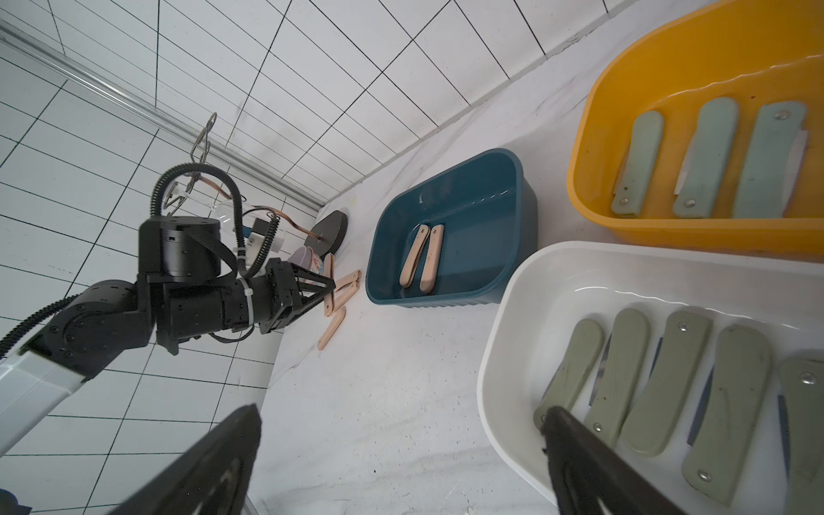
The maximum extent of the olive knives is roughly ten centimetres.
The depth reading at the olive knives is twenty centimetres.
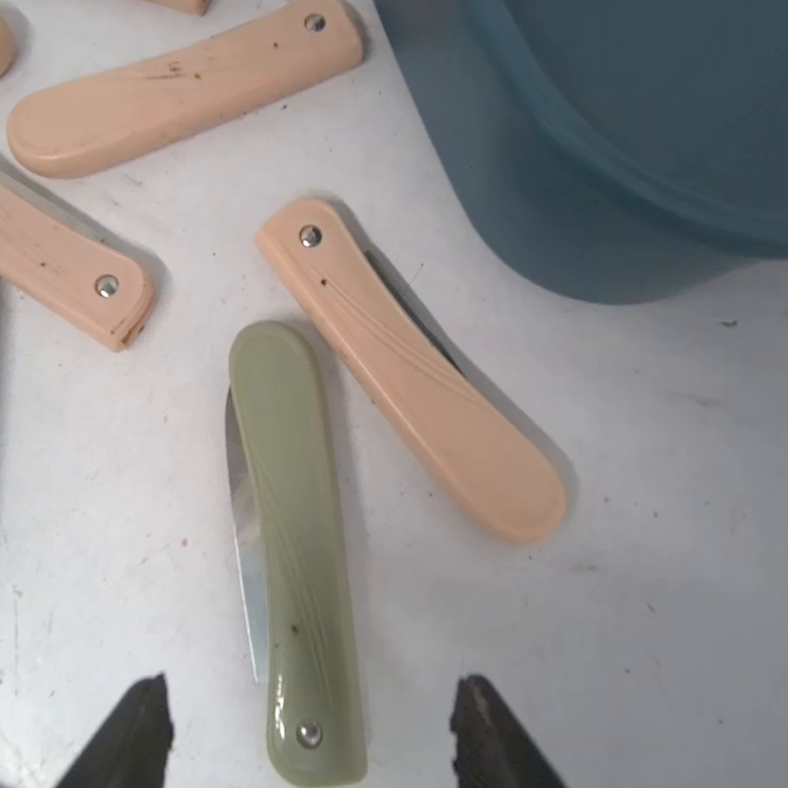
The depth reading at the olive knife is fourteen centimetres.
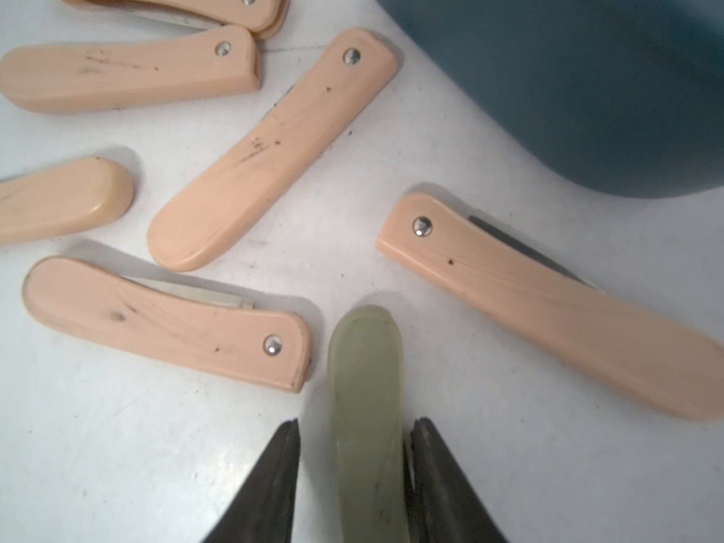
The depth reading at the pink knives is ten centimetres.
